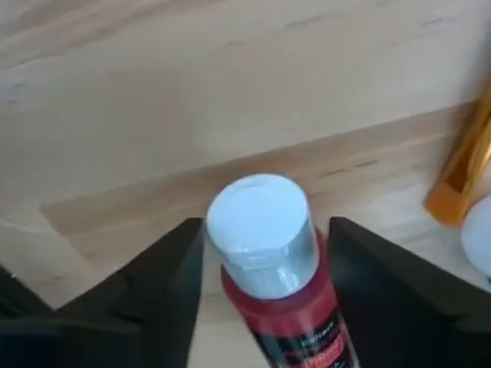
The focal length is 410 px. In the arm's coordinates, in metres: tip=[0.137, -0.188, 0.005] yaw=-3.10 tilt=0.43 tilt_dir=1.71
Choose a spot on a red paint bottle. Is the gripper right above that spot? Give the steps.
Red paint bottle: at (266, 240)
Where the gripper would land: (269, 232)
Offset right in the image ≈ -0.002 m
Offset up in the image ≈ 0.006 m
Image right, in the arm's axes = (cos(yaw), sin(yaw)) = (cos(-3.10), sin(-3.10)) = (-0.999, -0.042)
Image up, in the arm's axes = (-sin(yaw), cos(yaw)) = (0.042, -0.999)
Move = offset right × image right + offset up × image up = -0.002 × (-0.999, -0.042) + 0.006 × (0.042, -0.999) = (0.002, -0.006) m
Goal = tip + move = (0.137, -0.188) + (0.002, -0.006) = (0.139, -0.194) m
Length of the move = √(0.002² + (-0.006)²) = 0.006 m
Lined up (within 0.02 m)? 0.006 < 0.02, so yes
